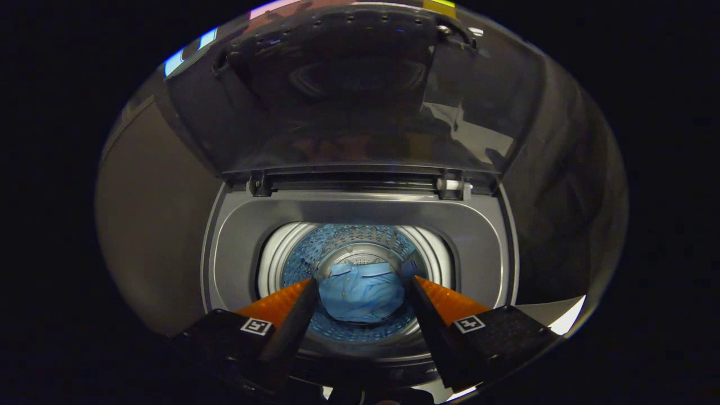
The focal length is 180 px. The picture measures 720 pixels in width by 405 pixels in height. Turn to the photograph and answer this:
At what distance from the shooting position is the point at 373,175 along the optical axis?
24.1cm

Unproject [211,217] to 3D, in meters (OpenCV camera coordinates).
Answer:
(-0.235, 0.021, 0.200)

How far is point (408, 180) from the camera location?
233 mm

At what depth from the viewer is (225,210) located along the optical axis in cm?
22.1

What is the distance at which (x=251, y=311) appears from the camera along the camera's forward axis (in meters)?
0.08

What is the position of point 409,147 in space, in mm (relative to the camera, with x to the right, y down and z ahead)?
(52, -79, 201)

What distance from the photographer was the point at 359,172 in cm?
24.0

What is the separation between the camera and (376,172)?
0.781 feet

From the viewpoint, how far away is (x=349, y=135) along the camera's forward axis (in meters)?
0.19

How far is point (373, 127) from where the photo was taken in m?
0.18

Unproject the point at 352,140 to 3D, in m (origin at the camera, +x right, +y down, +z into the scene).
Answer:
(-0.014, -0.087, 0.197)

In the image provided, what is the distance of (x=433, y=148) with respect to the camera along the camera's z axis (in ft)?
0.65
